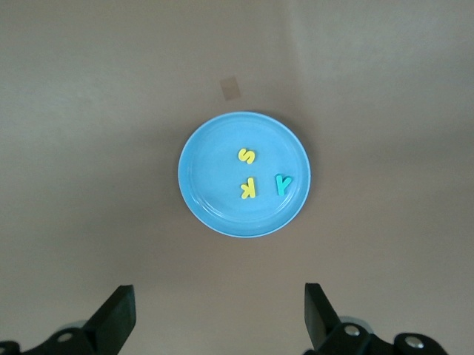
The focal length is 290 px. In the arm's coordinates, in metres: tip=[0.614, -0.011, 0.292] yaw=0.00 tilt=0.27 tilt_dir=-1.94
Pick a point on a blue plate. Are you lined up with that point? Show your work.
Blue plate: pixel (244, 171)
Going straight down, the gripper lands at: (250, 159)
Offset right in the image ≈ -0.010 m
Offset up in the image ≈ -0.021 m
Image right, in the arm's axes = (cos(yaw), sin(yaw)) = (cos(0.00), sin(0.00)) = (1.000, 0.000)
Image up, in the arm's axes = (-sin(yaw), cos(yaw)) = (0.000, 1.000)
Move = offset right × image right + offset up × image up = -0.010 × (1.000, 0.000) + (-0.021) × (0.000, 1.000) = (-0.010, -0.021) m
Goal = tip + move = (0.614, -0.011) + (-0.010, -0.021) = (0.604, -0.032) m
Distance to move = √((-0.010)² + (-0.021)²) = 0.023 m
Lined up (within 0.02 m)? 0.023 ≥ 0.02, so no
